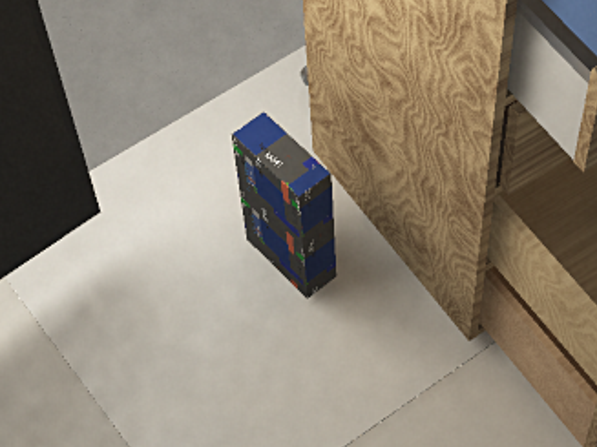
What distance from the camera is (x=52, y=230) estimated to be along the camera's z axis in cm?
140.1

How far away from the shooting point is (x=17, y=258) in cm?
139.3

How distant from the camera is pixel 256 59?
96.49 inches

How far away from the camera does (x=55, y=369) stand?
56.37 inches

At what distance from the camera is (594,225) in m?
1.329

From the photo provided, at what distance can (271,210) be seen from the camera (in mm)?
1385

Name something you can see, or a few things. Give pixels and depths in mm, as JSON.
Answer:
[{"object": "box", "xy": [285, 203], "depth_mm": 1341}]

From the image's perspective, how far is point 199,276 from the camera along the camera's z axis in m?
1.478

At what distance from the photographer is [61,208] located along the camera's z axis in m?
1.387
